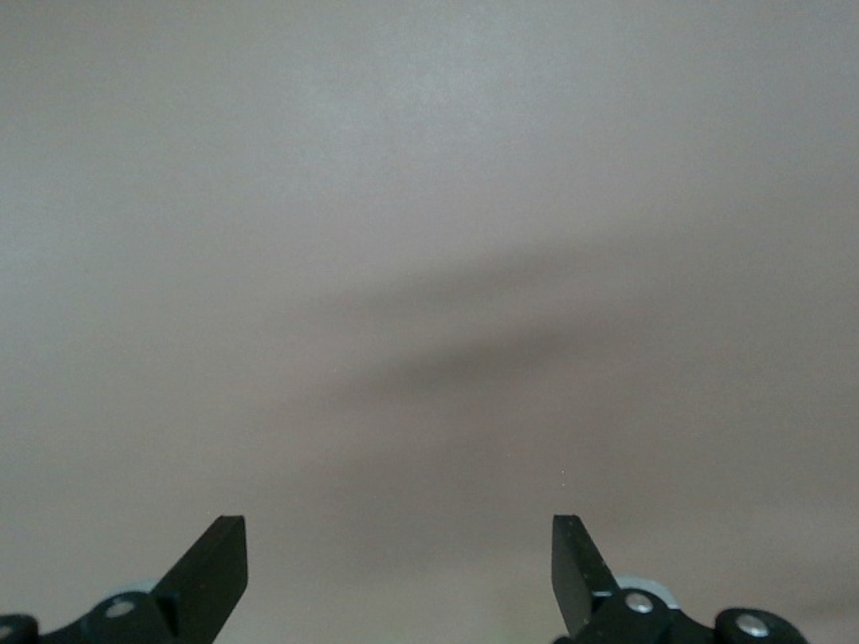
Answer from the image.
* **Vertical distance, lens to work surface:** 19 inches
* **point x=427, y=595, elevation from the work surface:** 0 inches
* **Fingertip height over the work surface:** 14 inches
